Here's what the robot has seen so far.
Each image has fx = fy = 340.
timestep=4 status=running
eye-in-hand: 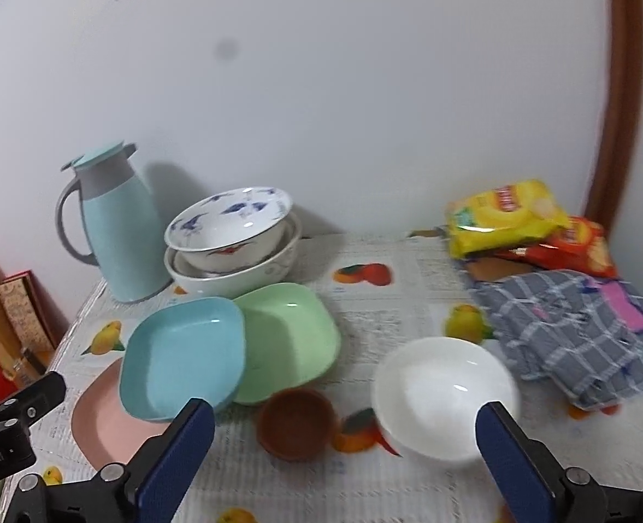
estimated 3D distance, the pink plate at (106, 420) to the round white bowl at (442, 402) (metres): 0.369
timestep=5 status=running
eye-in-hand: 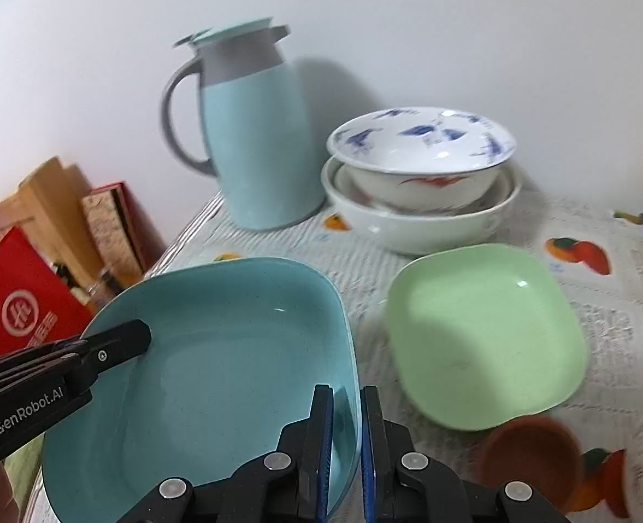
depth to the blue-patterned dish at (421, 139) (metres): 0.371
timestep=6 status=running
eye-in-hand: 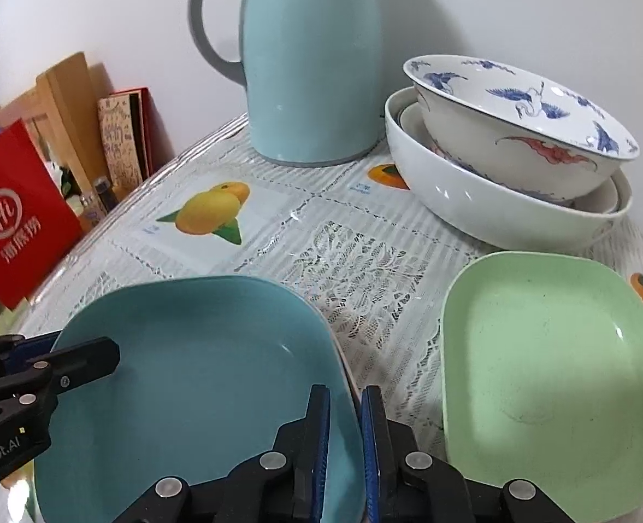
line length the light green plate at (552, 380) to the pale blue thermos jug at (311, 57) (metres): 0.270
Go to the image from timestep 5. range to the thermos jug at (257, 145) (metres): 0.330
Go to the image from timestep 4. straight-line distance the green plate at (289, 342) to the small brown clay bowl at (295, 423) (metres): 0.107
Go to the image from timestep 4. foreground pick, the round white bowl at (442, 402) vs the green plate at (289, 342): round white bowl
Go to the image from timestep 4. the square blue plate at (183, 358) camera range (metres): 0.327
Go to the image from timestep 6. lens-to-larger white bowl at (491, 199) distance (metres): 0.159
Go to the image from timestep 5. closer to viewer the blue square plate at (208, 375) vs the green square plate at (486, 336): blue square plate
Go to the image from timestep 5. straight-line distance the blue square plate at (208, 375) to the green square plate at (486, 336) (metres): 0.202
